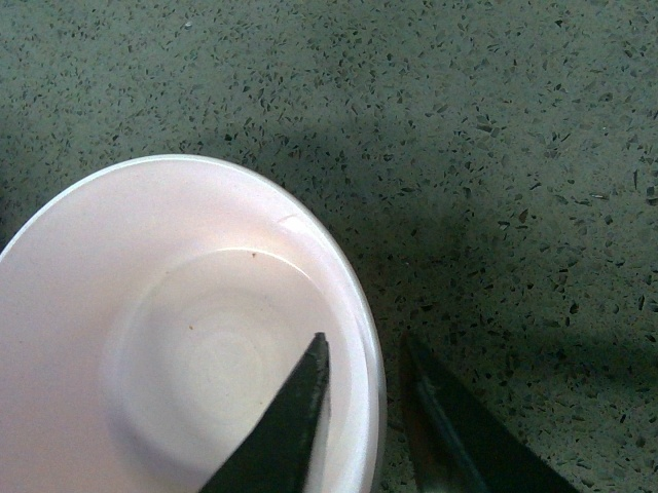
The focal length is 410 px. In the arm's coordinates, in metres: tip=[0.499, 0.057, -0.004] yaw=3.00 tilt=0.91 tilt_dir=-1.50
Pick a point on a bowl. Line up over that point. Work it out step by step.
Bowl: pixel (124, 309)
Spot straight below the gripper: (361, 343)
Offset right in the picture ≈ -0.086 m
Offset up in the picture ≈ 0.015 m
Picture right, in the arm's axes = (cos(yaw), sin(yaw)) = (cos(3.00), sin(3.00)) = (-0.990, 0.141)
Picture up, in the arm's axes = (-sin(yaw), cos(yaw)) = (-0.141, -0.990)
Move = offset right × picture right + offset up × picture up = -0.086 × (-0.990, 0.141) + 0.015 × (-0.141, -0.990) = (0.083, -0.027) m
New position = tip + move = (0.499, 0.057) + (0.083, -0.027) = (0.582, 0.030) m
Length of the move = √(0.083² + (-0.027)²) = 0.087 m
Lined up before the move (within 0.02 m)? 0.087 ≥ 0.02, so no
